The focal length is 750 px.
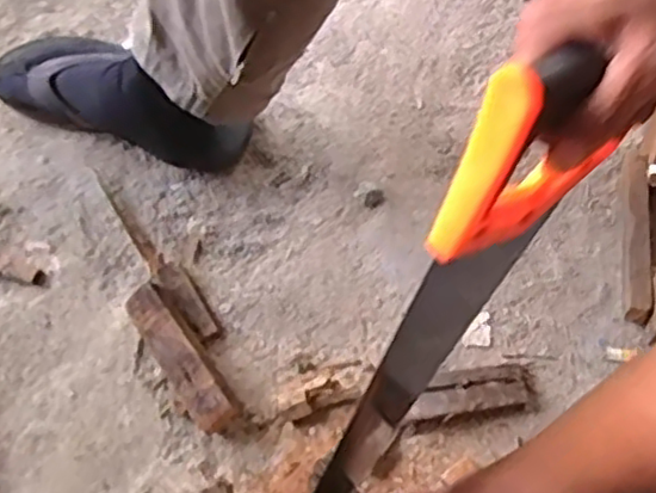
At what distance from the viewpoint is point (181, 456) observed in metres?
0.680

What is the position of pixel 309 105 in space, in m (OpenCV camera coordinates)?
(-0.015, -0.153, 0.819)

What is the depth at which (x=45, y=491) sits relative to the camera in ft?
2.249

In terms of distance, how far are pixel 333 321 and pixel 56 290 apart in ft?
0.845

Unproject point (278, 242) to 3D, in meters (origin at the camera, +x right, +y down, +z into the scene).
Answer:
(-0.042, -0.006, 0.767)

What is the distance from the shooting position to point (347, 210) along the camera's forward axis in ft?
2.496

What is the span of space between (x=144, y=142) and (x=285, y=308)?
8.76 inches

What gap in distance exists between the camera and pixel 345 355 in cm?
70.1

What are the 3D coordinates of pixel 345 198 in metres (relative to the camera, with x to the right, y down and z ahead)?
(0.022, -0.050, 0.767)

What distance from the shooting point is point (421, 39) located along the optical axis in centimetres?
83.1

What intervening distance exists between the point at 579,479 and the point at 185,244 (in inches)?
19.52

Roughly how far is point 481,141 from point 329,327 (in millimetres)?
428

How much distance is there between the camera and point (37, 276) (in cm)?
77.7

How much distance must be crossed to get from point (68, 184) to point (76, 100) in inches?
3.32

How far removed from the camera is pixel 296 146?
80.7 cm

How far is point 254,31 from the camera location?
0.562m

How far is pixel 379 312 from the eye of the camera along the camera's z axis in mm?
710

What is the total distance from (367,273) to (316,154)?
0.147 meters
